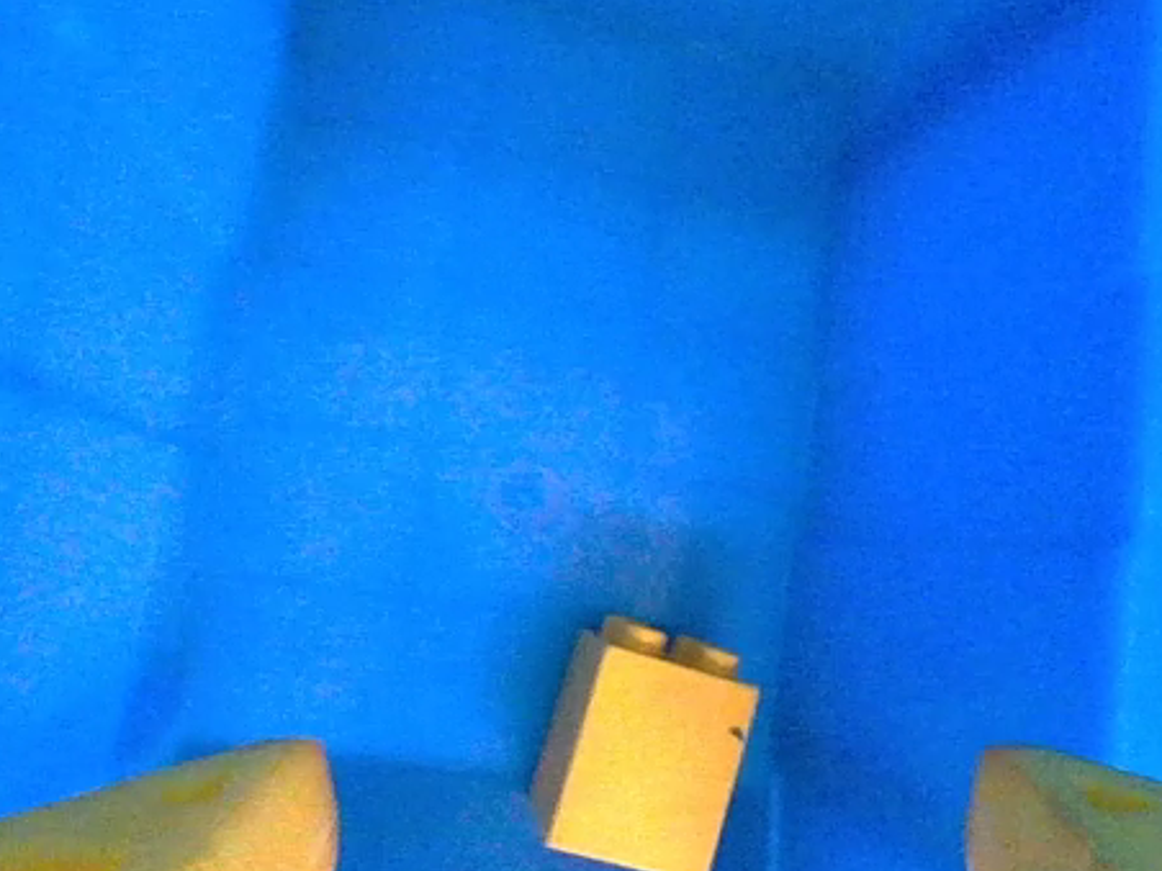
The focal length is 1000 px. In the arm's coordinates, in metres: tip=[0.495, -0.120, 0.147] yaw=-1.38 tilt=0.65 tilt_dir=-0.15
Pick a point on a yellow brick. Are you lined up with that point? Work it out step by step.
Yellow brick: at (643, 754)
Spot straight below the gripper: (506, 666)
Offset right in the picture ~ 0.024 m
Offset up in the picture ~ -0.015 m
Picture right, in the arm's axes = (cos(yaw), sin(yaw)) = (cos(-1.38), sin(-1.38)) = (0.190, -0.982)
Picture up, in the arm's axes = (-sin(yaw), cos(yaw)) = (0.982, 0.190)
Move = offset right * picture right + offset up * picture up = 0.024 * (0.190, -0.982) + (-0.015) * (0.982, 0.190) = (-0.010, -0.026) m
Goal = tip + move = (0.495, -0.120) + (-0.010, -0.026) = (0.485, -0.146) m
Distance to move = sqrt((-0.010)**2 + (-0.026)**2) = 0.028 m
Lined up (within 0.02 m)? 0.028 >= 0.02, so no
